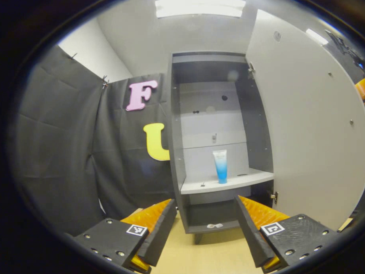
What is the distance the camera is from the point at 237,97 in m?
0.773

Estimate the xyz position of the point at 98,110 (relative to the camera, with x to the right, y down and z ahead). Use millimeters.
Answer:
(-923, -312, 1123)

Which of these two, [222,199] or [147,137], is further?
[147,137]

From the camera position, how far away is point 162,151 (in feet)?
3.363

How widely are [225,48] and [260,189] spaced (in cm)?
272.9

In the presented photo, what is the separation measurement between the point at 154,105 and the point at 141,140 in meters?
0.389

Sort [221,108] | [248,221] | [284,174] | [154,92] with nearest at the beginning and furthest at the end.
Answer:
[248,221], [284,174], [221,108], [154,92]

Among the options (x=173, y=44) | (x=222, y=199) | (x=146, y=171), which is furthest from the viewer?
(x=173, y=44)

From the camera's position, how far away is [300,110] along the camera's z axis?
0.236m

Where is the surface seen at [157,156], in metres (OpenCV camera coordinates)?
(-0.212, 0.183, 1.019)

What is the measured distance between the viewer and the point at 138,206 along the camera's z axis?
973 millimetres

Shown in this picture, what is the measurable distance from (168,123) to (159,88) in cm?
94.8

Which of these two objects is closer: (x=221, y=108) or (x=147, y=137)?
(x=221, y=108)

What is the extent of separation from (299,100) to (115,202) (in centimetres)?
151.8

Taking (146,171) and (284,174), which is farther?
(146,171)

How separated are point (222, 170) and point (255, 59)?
59.8 cm

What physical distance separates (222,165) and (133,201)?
98.2 centimetres

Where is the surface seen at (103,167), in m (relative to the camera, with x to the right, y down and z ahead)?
(-0.766, 0.314, 1.009)

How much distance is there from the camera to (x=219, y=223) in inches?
16.95

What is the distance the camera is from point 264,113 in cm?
45.0

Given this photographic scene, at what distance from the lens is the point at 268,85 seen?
375mm

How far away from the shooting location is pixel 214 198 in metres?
0.667

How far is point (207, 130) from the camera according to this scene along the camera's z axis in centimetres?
75.6
